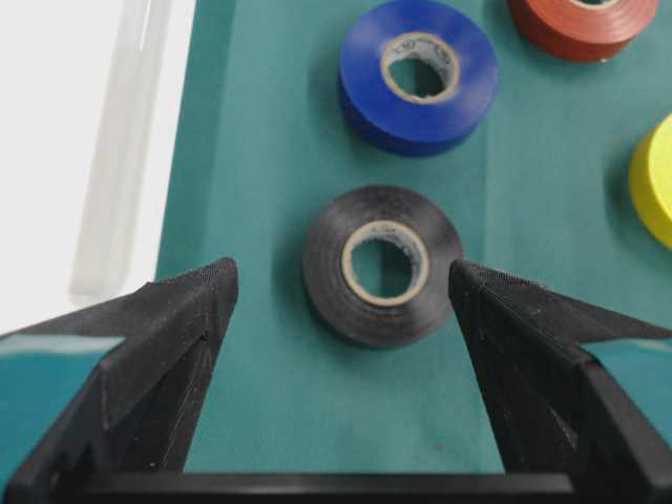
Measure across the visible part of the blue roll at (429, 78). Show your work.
True span ≈ 7.6 cm
Opposite edges: (339, 78), (498, 78)
Apparent span = 498 - 339 = 159 px
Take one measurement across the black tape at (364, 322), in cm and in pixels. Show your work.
True span ≈ 7.0 cm
Opposite edges: (364, 343), (397, 187)
Apparent span = √((397 - 364)² + (343 - 187)²) = 159 px
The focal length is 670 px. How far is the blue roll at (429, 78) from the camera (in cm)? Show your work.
Depth = focal length × true span / apparent span = 670 × 7.6 / 159 = 32.0 cm
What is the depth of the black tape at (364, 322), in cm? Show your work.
Depth = focal length × true span / apparent span = 670 × 7.0 / 159 = 29.5 cm
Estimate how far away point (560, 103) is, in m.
0.338
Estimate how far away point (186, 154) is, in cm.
30.4
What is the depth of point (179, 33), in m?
0.274
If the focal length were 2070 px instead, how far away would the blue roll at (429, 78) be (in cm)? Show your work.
Depth = focal length × true span / apparent span = 2070 × 7.6 / 159 = 98.9 cm
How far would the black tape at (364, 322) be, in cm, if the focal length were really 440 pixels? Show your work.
Depth = focal length × true span / apparent span = 440 × 7.0 / 159 = 19.4 cm
